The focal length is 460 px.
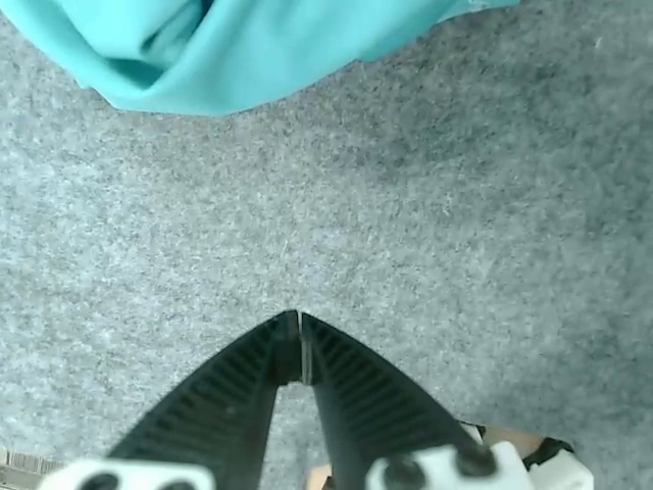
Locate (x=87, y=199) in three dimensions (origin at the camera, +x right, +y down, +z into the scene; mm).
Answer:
(-97, -19, 189)

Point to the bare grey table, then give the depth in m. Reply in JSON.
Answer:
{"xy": [480, 254], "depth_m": 0.193}

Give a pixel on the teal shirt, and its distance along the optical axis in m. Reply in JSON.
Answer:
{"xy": [254, 50], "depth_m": 0.134}

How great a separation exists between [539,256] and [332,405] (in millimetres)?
134

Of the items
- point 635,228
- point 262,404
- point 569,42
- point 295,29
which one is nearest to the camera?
point 262,404

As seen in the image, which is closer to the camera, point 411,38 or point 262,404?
point 262,404

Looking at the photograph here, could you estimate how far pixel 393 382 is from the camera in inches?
3.97

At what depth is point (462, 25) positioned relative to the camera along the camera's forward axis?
0.164 meters

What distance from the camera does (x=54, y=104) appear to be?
176 millimetres

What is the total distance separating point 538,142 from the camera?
0.177 meters

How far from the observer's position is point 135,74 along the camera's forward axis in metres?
0.127

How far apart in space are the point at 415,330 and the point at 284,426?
0.082 metres

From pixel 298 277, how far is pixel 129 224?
74 millimetres

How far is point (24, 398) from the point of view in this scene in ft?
0.734

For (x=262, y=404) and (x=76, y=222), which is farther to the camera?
(x=76, y=222)

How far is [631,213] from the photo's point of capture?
187 millimetres

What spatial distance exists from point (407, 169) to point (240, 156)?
0.066 m

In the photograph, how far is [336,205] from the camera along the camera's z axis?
0.614ft

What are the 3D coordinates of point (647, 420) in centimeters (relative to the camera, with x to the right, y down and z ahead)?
(15.6, 8.4, 22.2)
